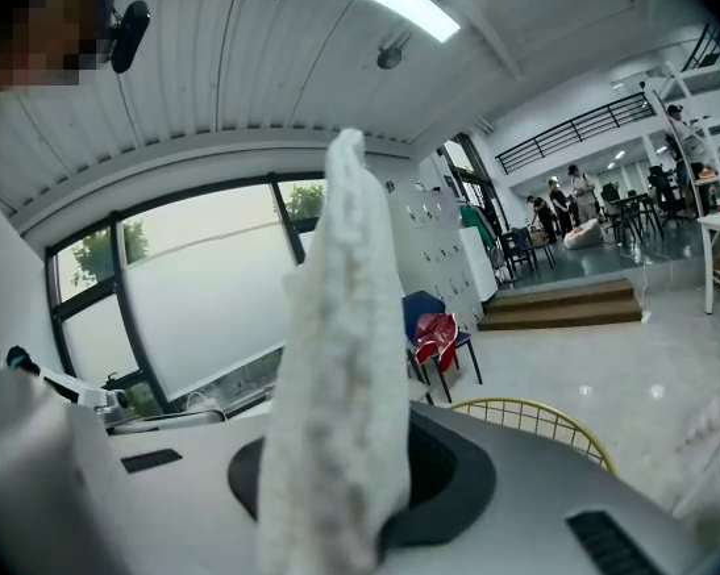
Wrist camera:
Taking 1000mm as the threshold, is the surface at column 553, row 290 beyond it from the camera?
yes
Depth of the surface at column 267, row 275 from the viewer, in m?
The camera is 1.858m from the surface at column 267, row 275.
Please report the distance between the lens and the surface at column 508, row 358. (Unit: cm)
Depth: 146.2cm.
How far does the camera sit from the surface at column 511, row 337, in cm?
174.3cm.
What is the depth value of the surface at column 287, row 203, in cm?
Depth: 205.8cm.
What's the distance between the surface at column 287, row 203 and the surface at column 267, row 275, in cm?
roughly 83.9cm
